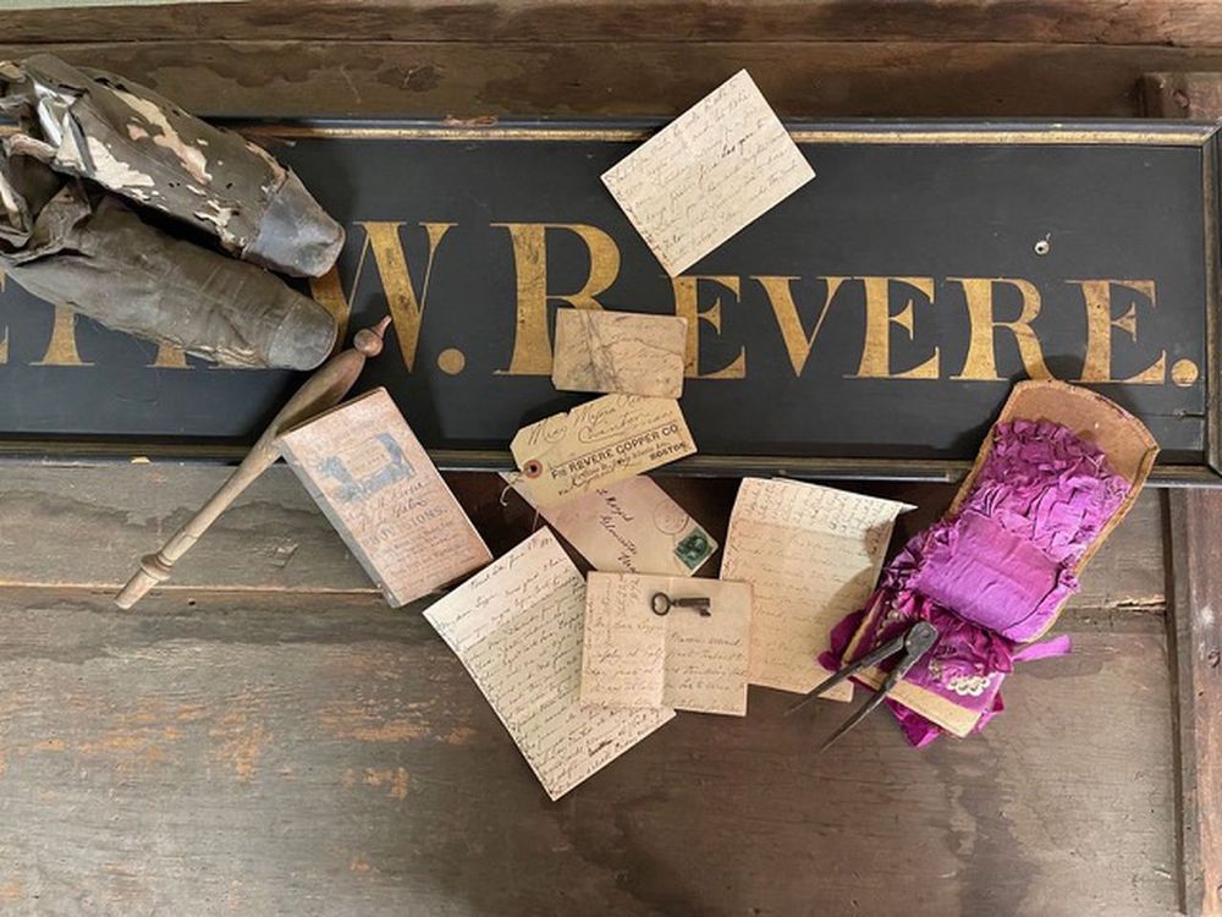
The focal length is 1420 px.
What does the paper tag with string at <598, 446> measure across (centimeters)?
5.6 centimeters
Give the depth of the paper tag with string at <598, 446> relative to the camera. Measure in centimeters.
97.2 centimeters
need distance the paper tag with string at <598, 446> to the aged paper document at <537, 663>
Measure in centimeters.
15.6 centimeters
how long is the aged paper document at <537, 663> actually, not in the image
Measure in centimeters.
15.9 centimeters
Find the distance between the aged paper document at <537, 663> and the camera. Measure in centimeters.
98.4 centimeters
